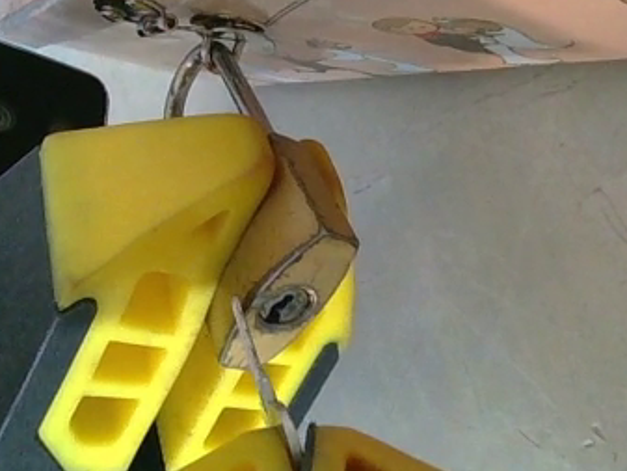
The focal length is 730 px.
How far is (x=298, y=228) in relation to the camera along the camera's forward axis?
0.109m

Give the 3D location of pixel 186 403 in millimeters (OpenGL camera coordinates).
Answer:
(-23, -30, -133)

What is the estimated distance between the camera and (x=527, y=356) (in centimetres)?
16.4

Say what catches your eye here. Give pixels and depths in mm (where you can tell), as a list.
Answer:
- thin grey key (266, 384)
- small brass padlock (304, 237): 108 mm
- keyhole (291, 304): 116 mm

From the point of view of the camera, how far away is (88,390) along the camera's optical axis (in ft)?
0.378

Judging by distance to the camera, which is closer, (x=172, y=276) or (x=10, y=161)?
(x=172, y=276)

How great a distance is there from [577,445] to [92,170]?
0.111 metres

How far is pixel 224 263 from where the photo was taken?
117 mm

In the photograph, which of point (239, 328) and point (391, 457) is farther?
point (239, 328)

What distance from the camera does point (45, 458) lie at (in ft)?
0.386

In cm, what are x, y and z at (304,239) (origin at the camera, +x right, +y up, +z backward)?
(-0.1, 0.0, -10.8)

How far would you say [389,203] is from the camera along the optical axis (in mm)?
208

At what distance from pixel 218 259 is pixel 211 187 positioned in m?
0.012

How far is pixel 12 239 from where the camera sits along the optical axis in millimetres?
123

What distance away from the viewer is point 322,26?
0.467ft

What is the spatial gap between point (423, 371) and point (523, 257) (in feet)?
0.147

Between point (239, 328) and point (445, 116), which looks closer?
point (239, 328)

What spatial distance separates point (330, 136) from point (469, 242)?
2.80 inches
